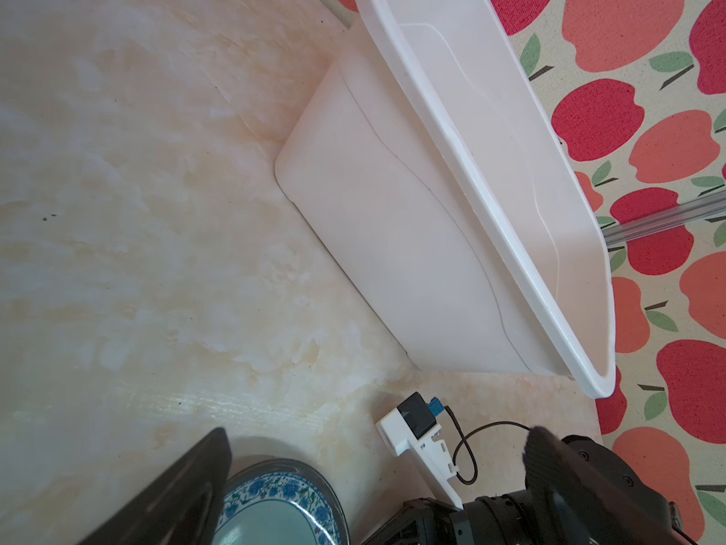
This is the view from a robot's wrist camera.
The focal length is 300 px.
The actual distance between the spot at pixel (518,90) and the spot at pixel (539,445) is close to 346mm.
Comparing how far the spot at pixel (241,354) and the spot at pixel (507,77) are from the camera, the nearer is the spot at pixel (241,354).
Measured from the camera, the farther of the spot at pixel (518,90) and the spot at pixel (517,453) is the spot at pixel (517,453).
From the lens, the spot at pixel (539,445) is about 86mm away.
